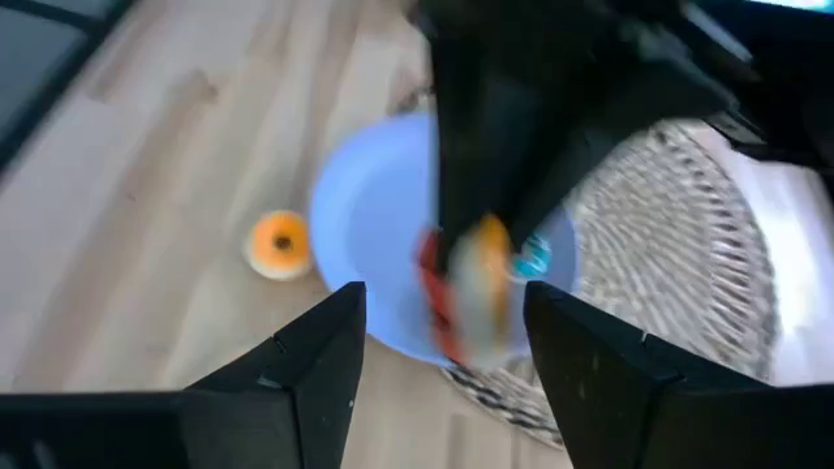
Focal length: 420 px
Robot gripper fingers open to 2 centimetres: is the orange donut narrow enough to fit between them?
No.

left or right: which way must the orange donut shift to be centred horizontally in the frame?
right

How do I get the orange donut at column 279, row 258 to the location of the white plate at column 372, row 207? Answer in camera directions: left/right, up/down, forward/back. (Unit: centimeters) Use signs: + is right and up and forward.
(+5.7, +3.6, +3.7)

